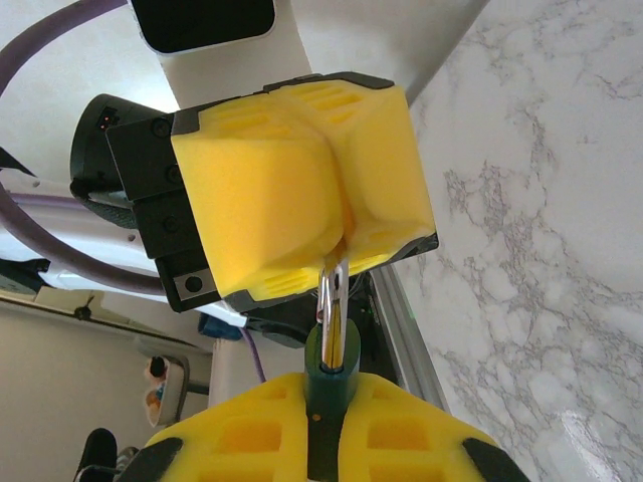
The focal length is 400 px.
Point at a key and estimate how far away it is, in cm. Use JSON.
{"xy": [336, 291], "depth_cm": 7.0}
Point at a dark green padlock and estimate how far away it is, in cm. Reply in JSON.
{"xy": [332, 398], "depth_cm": 7.4}
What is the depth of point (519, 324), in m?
0.302
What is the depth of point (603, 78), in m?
0.311
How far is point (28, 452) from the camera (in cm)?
230.9
